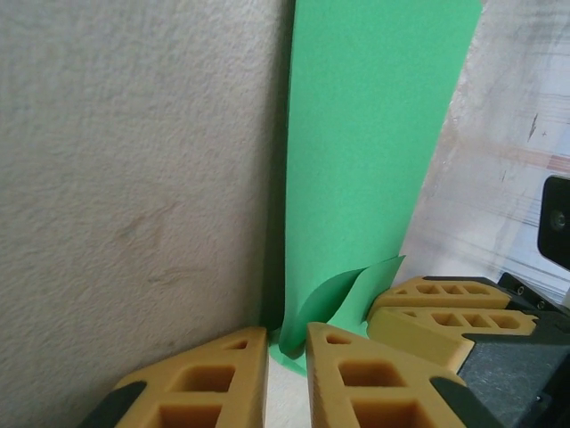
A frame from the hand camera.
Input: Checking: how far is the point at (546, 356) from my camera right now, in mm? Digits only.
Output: 127
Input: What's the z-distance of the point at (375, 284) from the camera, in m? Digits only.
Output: 0.151
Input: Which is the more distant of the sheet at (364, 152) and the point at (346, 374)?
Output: sheet at (364, 152)
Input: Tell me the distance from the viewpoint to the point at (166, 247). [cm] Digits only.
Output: 6.6
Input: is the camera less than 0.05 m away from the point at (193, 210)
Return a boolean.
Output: false
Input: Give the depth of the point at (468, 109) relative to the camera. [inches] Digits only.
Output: 6.7
